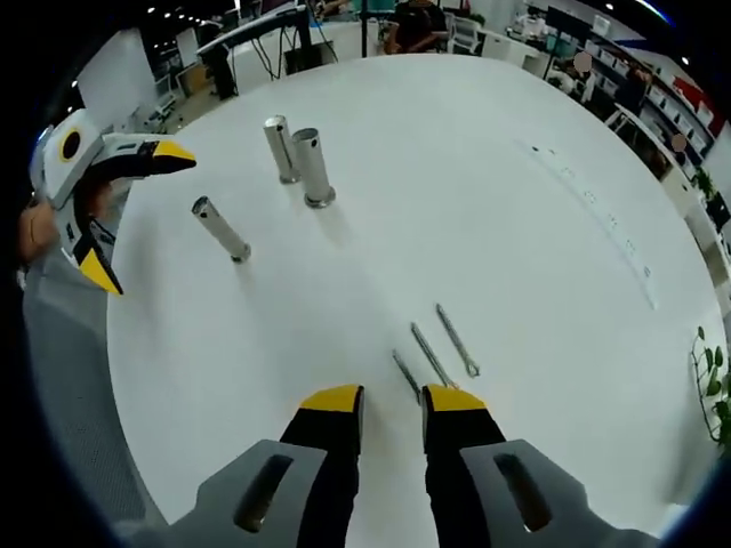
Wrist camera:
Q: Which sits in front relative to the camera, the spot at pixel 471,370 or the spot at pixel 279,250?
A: the spot at pixel 471,370
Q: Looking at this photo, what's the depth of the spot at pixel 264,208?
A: 189 mm
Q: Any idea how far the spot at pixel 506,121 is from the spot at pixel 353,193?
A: 275 mm
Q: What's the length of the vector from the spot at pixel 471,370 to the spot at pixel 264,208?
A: 205 mm
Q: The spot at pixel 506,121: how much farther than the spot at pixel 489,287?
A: 109 mm
